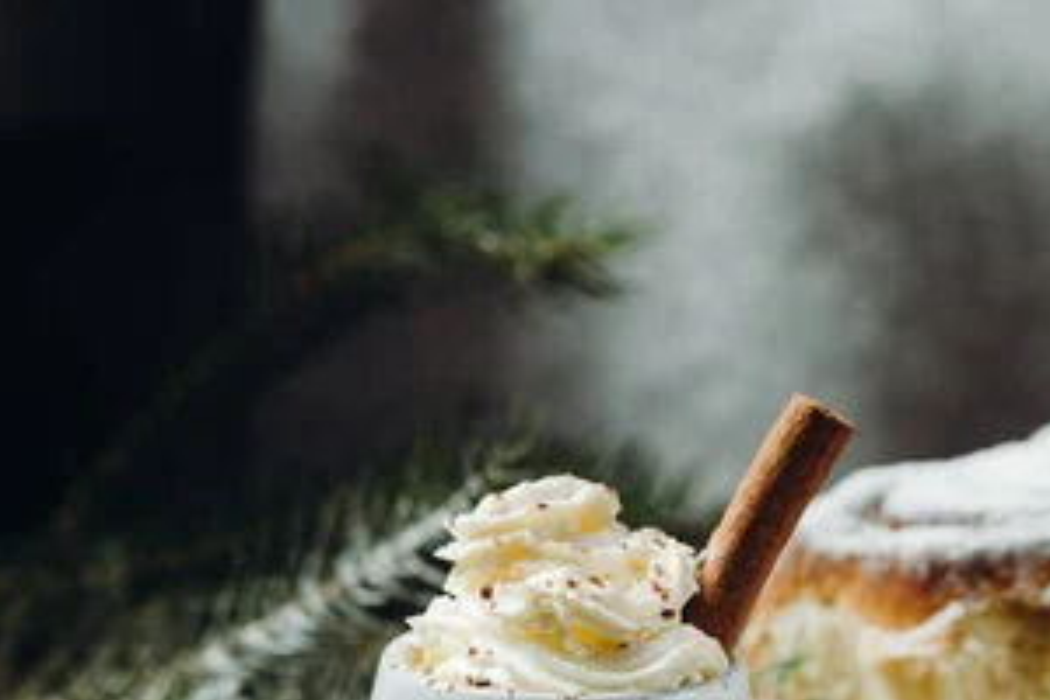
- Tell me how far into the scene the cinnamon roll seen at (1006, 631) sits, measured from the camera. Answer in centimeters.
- 78.9 centimeters.
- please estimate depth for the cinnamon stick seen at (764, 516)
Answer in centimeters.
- 71.1 centimeters.
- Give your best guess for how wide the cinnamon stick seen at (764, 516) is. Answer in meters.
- 0.013 meters.
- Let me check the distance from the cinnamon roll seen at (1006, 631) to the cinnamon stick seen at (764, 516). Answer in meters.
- 0.093 meters.
